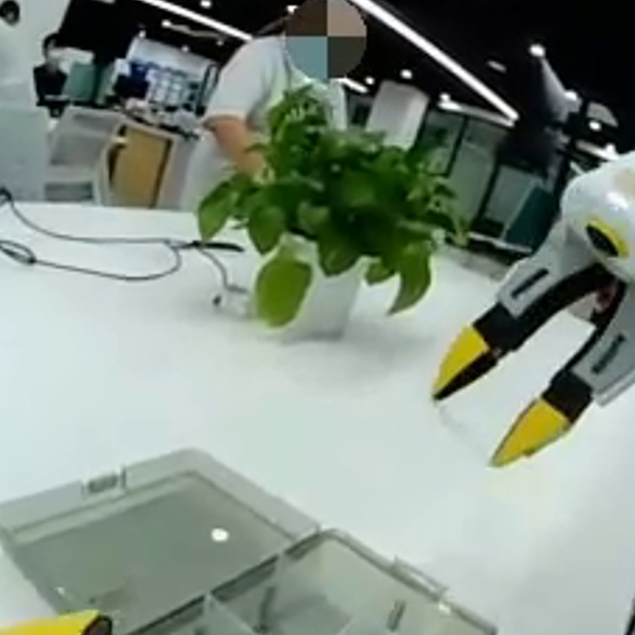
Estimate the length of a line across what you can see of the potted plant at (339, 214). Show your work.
Actual size ≈ 27.0 cm
Endpoints: (261, 318), (391, 146)
Apparent size = √((391 - 261)² + (318 - 146)²) = 216 px
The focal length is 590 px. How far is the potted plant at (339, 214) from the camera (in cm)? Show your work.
Depth = focal length · actual size / apparent size = 590 · 27.0 / 216 = 73.8 cm
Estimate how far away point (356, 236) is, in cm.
72.0
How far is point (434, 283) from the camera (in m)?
1.511
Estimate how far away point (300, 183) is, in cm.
69.7
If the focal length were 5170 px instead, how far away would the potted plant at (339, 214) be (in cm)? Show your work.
Depth = focal length · actual size / apparent size = 5170 · 27.0 / 216 = 646.2 cm
